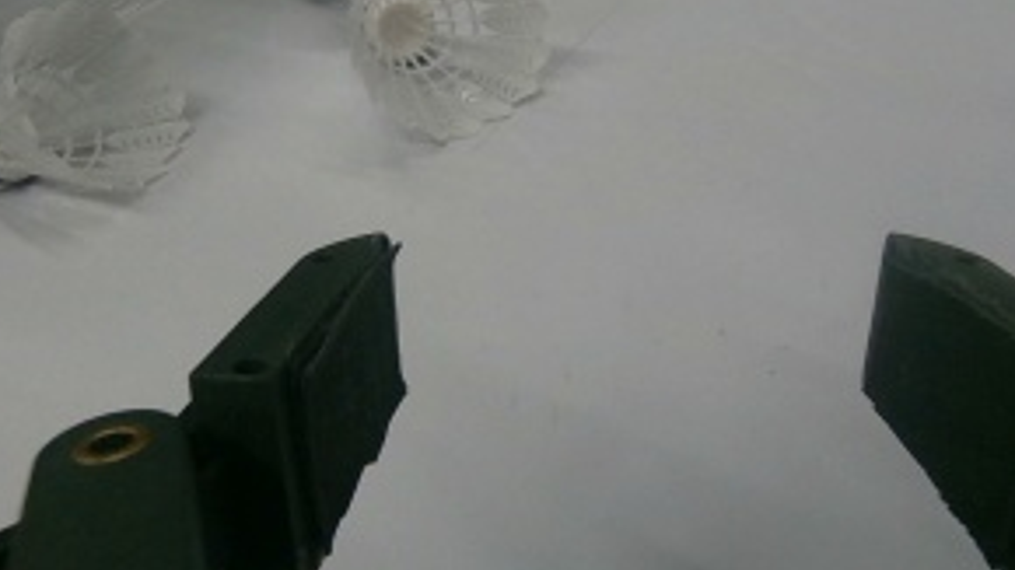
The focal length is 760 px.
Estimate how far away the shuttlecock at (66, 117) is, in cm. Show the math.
Actual size ≈ 5.9 cm
Opposite edges: (65, 182), (70, 4)
Apparent size = sqrt((70 - 65)^2 + (182 - 4)^2) = 178 px
Distance = focal length * actual size / apparent size = 760 * 5.9 / 178 = 25.2 cm
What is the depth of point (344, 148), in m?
0.252
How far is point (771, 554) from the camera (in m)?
0.134
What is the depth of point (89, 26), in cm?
25.7
